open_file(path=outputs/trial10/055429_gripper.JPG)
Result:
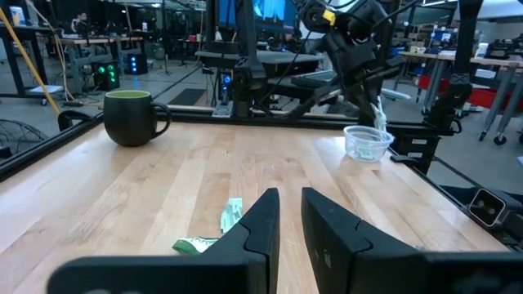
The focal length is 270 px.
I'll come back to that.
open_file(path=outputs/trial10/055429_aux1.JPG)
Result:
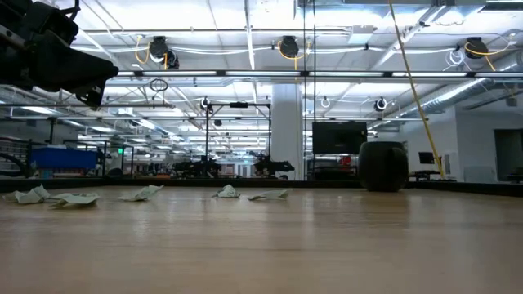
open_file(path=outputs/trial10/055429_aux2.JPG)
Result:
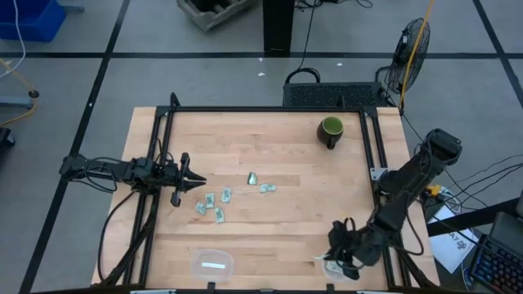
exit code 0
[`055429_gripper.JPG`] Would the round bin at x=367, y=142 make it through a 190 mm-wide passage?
Yes
